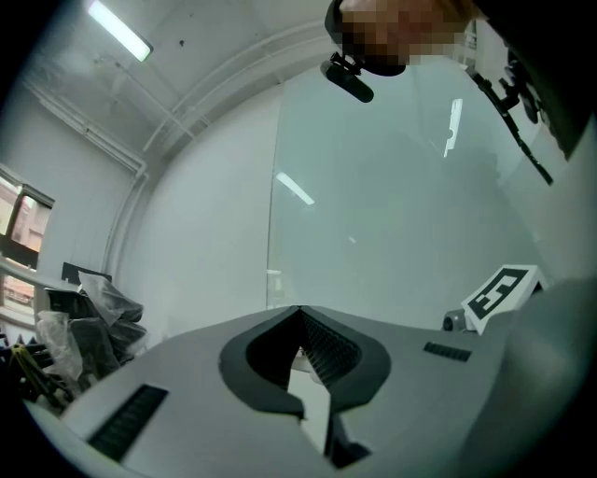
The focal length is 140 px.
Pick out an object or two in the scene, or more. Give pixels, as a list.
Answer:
- glass [401,215]

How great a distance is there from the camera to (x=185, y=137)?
6.076 feet
